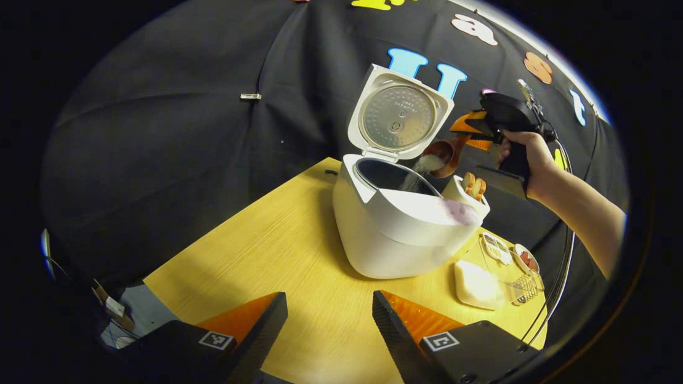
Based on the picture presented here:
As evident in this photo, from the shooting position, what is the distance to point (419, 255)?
0.288 metres

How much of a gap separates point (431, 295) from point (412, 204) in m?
0.261

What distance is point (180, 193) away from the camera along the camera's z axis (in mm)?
577

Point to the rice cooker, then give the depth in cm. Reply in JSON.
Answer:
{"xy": [394, 227], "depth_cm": 25.3}

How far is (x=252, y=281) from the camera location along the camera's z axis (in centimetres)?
26.4

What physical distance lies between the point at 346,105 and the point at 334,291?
2.400ft

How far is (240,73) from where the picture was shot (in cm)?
56.7

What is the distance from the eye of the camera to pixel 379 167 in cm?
47.6

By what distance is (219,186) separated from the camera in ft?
2.482

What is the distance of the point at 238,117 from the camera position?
0.689m

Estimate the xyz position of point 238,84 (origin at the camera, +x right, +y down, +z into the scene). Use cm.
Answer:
(-39.3, -50.0, 59.1)

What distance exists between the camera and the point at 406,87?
0.377 metres

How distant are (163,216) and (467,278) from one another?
39.73 inches

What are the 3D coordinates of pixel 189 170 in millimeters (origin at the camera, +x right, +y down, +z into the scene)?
(-571, -110, 582)

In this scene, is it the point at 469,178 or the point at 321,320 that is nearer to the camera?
the point at 321,320

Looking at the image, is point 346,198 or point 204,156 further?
point 204,156

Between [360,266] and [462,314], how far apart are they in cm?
28.7

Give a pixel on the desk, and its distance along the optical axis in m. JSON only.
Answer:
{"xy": [277, 252], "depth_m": 0.337}

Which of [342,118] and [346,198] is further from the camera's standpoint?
[342,118]
